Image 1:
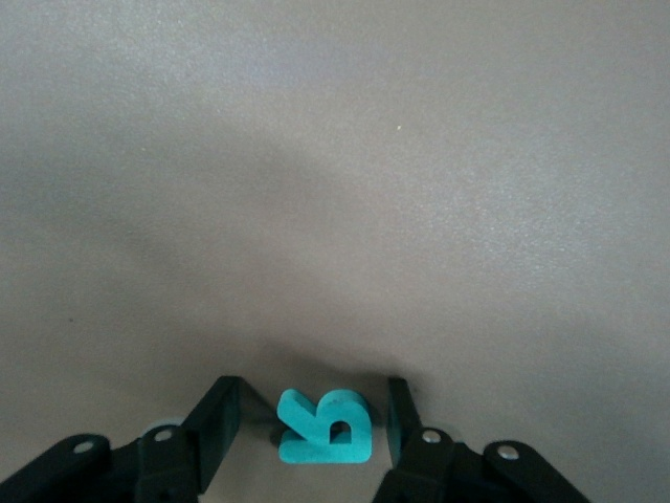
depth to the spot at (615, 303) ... 145mm
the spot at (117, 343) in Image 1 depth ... 145mm
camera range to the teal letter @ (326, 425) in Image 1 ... 140mm
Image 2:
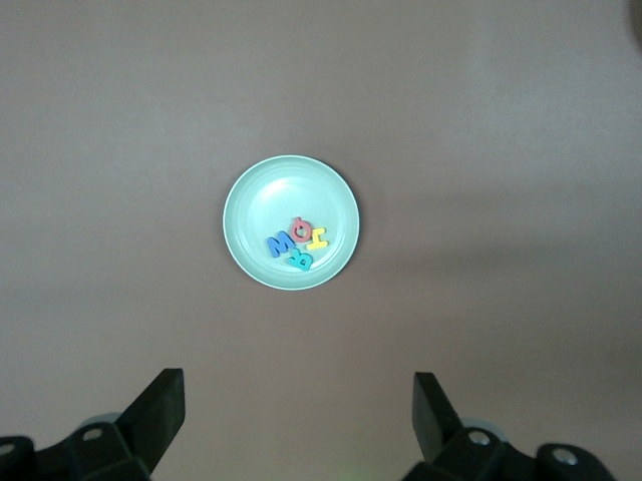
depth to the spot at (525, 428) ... 649mm
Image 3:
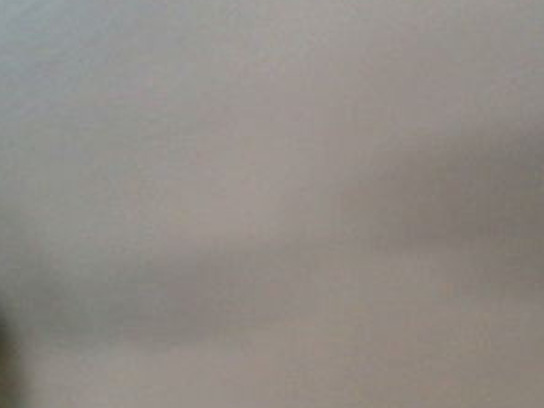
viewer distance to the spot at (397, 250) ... 254mm
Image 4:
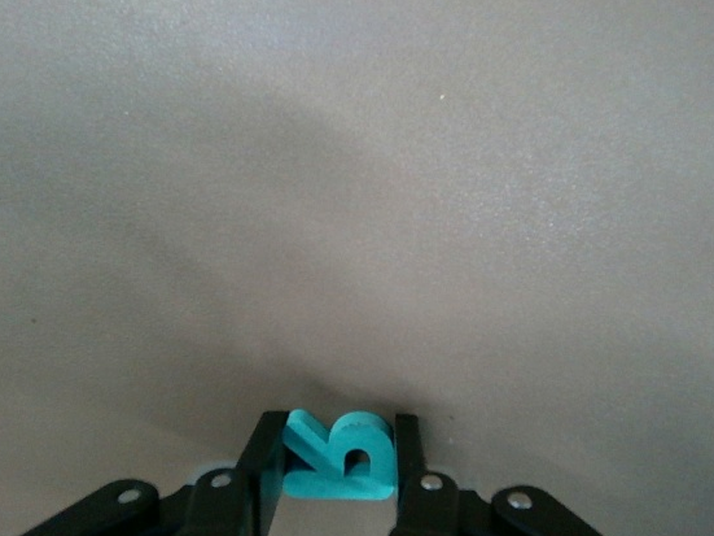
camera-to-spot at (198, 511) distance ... 103mm
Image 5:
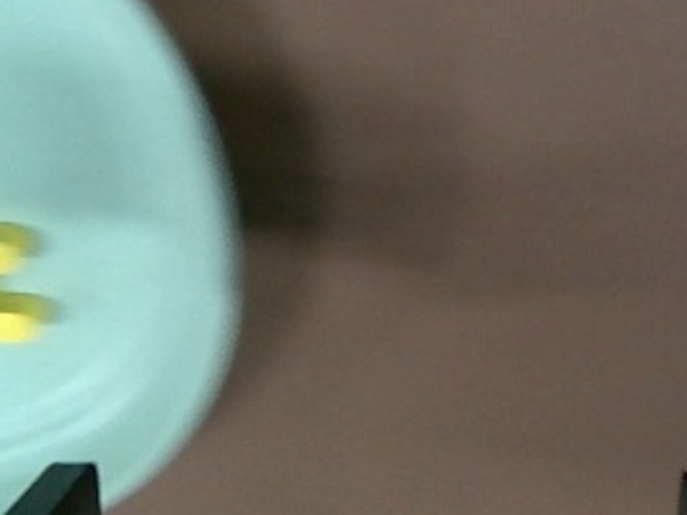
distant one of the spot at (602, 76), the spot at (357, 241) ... the spot at (357, 241)
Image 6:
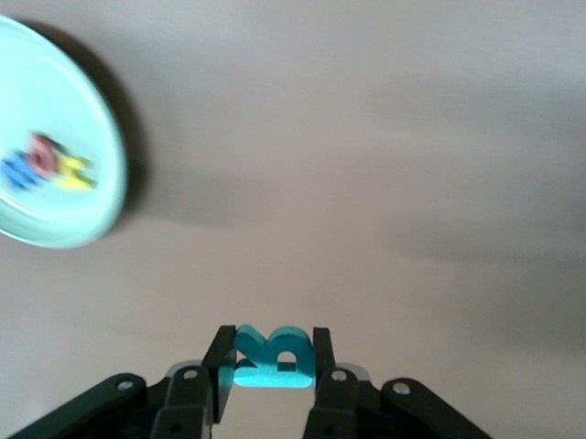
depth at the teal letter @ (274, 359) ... 143mm
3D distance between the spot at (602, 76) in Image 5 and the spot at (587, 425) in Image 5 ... 97mm
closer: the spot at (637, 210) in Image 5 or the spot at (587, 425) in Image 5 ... the spot at (637, 210) in Image 5
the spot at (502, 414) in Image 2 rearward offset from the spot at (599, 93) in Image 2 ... 93mm
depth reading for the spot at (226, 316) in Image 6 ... 379mm
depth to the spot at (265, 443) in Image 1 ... 151mm
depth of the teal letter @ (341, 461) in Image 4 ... 145mm
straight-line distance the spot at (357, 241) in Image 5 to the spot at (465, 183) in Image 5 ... 29mm
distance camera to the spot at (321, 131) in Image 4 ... 139mm
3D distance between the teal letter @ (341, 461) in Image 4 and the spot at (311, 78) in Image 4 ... 108mm
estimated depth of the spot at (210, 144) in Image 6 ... 299mm
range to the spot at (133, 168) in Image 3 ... 255mm
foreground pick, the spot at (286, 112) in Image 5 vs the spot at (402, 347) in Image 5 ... the spot at (286, 112) in Image 5
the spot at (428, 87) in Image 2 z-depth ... 551mm
